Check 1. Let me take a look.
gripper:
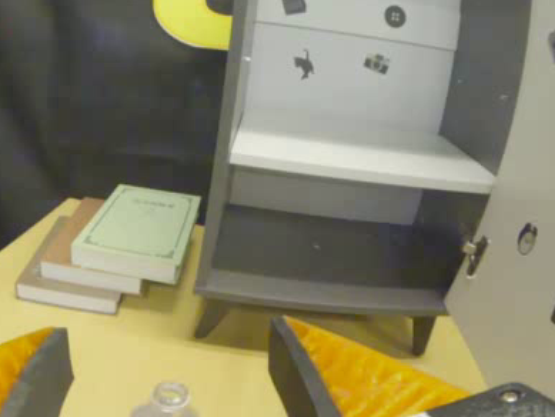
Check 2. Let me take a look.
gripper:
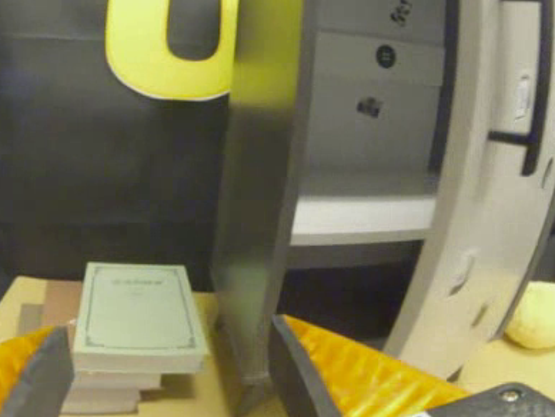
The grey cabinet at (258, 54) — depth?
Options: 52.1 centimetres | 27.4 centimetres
52.1 centimetres
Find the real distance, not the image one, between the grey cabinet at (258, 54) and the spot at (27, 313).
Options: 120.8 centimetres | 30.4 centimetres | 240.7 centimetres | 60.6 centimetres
60.6 centimetres
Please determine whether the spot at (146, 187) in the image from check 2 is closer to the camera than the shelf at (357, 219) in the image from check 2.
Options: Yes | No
No
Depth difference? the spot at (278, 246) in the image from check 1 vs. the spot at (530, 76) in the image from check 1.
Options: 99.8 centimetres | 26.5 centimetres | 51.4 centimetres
26.5 centimetres
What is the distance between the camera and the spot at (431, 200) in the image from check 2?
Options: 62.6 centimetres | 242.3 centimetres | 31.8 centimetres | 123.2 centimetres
62.6 centimetres
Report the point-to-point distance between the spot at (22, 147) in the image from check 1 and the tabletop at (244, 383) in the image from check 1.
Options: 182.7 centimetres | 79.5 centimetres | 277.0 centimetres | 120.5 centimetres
79.5 centimetres
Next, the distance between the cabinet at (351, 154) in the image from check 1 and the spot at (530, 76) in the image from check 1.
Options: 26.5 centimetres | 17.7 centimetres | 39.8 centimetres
26.5 centimetres
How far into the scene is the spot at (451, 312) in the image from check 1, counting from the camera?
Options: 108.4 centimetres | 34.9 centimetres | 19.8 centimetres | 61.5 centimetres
61.5 centimetres
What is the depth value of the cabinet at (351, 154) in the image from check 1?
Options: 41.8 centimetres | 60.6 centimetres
60.6 centimetres
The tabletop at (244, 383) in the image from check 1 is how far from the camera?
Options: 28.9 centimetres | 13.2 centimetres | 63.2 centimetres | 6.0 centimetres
63.2 centimetres
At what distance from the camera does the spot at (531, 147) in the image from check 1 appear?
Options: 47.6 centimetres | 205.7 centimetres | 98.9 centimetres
47.6 centimetres
